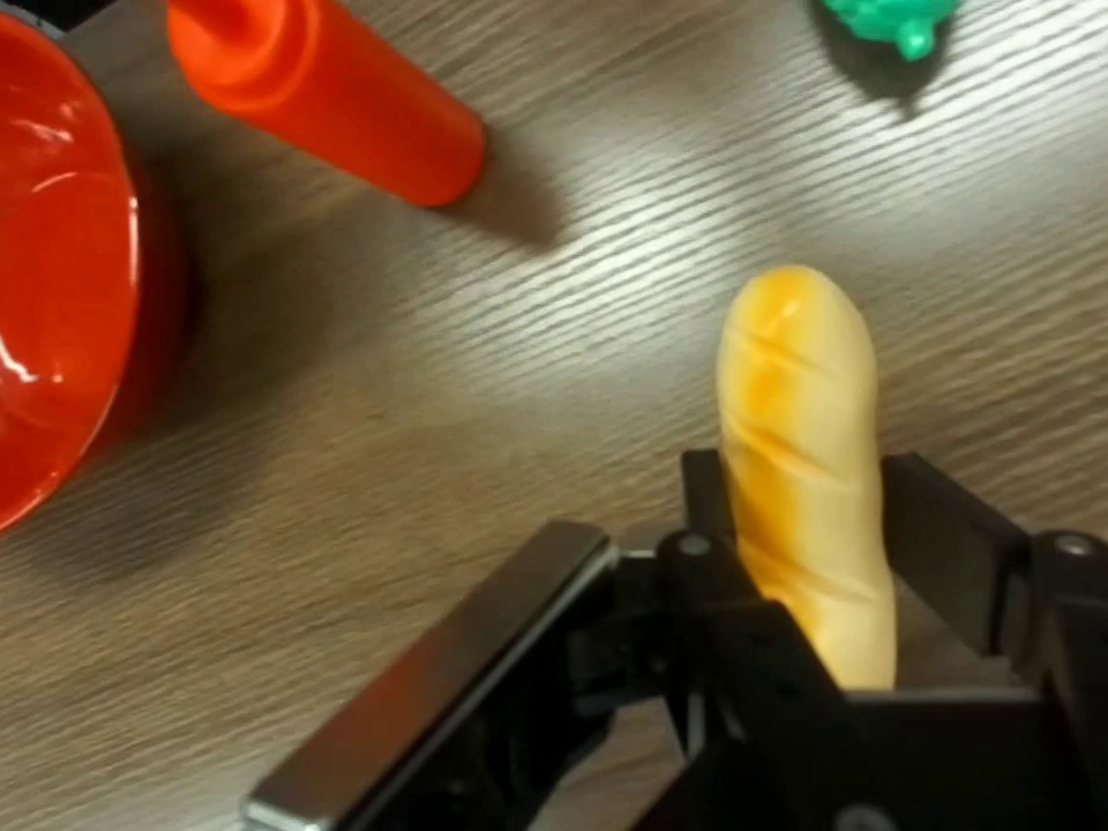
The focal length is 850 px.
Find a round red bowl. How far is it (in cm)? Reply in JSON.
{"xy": [58, 269], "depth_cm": 28.8}
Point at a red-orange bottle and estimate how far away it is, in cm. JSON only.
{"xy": [289, 65], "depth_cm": 17.3}
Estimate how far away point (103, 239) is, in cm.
28.4
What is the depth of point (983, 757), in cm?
8.8
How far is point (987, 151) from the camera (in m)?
0.23
